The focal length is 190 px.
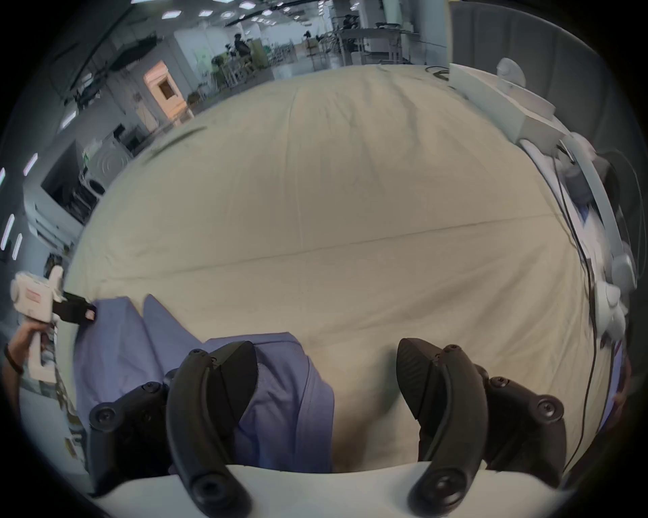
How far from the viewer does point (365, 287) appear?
5.09 inches

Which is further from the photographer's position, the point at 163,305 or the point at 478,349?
the point at 163,305

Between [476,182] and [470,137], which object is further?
[470,137]

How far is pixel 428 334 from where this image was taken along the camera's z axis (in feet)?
0.352

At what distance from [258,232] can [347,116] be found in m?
0.231

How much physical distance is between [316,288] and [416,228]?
9.2cm

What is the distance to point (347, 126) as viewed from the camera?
22.6cm

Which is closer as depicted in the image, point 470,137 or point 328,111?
point 470,137

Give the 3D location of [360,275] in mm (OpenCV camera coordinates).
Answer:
(26, 11, 133)

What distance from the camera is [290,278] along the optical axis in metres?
0.141

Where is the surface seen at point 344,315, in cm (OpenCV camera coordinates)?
(1.4, 3.7, 12.3)

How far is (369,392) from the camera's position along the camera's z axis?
3.87 inches

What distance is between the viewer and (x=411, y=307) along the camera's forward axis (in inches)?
4.62

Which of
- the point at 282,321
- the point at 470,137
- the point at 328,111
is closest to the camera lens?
the point at 282,321

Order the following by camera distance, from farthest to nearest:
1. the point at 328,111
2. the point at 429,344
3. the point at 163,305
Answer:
1. the point at 328,111
2. the point at 163,305
3. the point at 429,344

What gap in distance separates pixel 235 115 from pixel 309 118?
0.825 ft

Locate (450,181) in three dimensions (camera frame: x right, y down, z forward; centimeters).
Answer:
(12.8, -7.8, 15.7)

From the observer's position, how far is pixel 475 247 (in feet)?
0.411

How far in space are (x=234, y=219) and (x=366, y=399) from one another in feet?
0.630

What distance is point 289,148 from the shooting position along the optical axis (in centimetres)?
22.1

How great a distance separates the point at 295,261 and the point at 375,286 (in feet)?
0.204

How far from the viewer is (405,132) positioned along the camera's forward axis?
20.4cm
